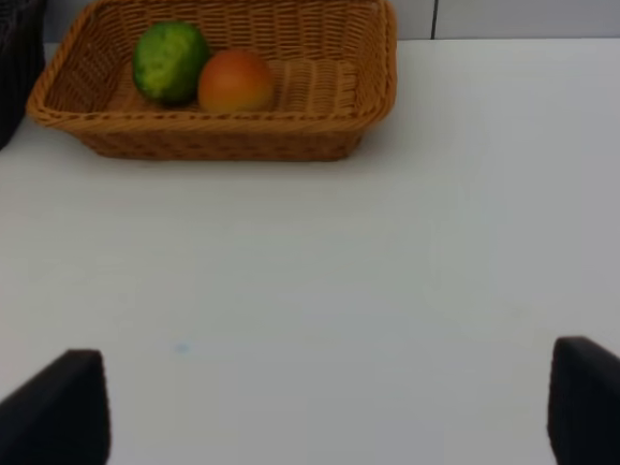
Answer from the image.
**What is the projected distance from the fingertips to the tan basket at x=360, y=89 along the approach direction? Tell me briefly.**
Around 44.6 cm forward.

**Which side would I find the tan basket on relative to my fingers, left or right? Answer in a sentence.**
It's right for the tan basket.

